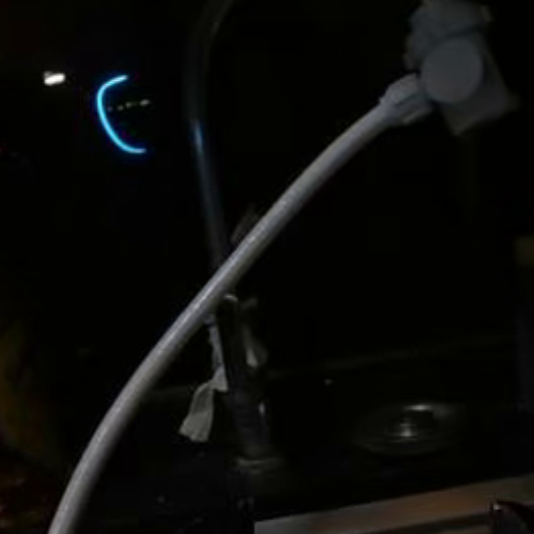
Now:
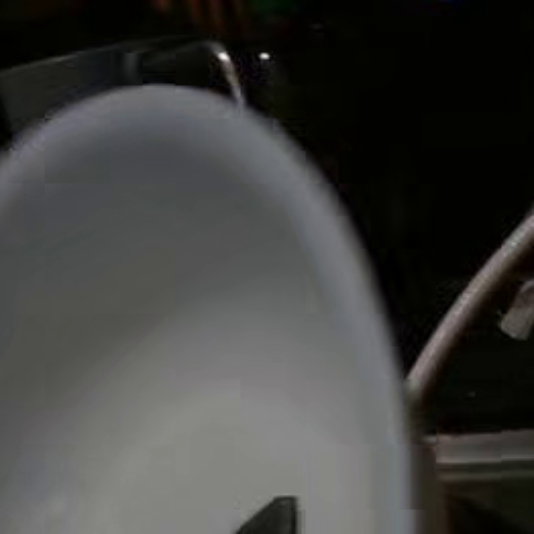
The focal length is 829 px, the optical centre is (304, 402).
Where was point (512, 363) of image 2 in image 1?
[200, 468]
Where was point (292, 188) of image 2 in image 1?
moved
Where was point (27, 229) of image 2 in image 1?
out of view
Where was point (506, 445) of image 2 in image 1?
out of view
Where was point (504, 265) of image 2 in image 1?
[162, 362]
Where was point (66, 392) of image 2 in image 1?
out of view
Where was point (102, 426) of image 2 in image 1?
out of view
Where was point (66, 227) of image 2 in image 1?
out of view
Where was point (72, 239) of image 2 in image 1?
out of view
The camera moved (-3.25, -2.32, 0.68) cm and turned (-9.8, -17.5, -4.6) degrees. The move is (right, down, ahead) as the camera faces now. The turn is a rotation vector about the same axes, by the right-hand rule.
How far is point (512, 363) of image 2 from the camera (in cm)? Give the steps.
Match in image 1: (200, 468)
Lens distortion: small
Corrected for the turn = (200, 468) rotated by (9.8, 17.5, 4.6) degrees = (457, 327)
Shift in x = 457 - 512 = -55 px
Pixels from centre = 457 - 304 = 153 px
Depth = (focal length * move right - pixels from centre * move ahead) / shift = (829 * (-3.25) - 153 * 0.68) / (-55) = (-2694.25 - 104.04) / (-55) = -2798.29 / (-55) = 50.9 cm
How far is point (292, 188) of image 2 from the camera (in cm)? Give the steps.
Match in image 1: it moved, so can't triangulate
Depth by eye ≈ 9.4 cm
